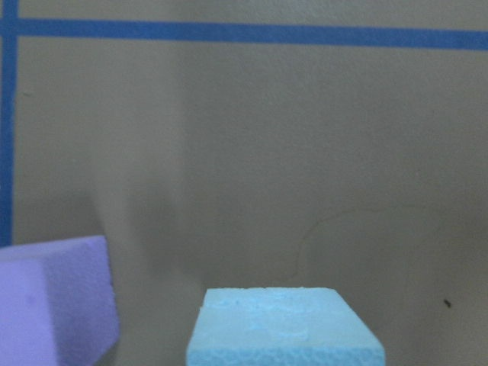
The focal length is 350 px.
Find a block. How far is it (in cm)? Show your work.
Pixel: (271, 325)
Edges: (195, 326), (366, 326)
Apparent span = 366 - 195 = 171 px
Physical span ≈ 5.1 cm
Depth = focal length * physical span / apparent span = 350 * 5.1 / 171 = 10.4 cm
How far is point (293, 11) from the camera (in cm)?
19.3
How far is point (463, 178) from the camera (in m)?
0.189
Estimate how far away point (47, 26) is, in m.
0.204
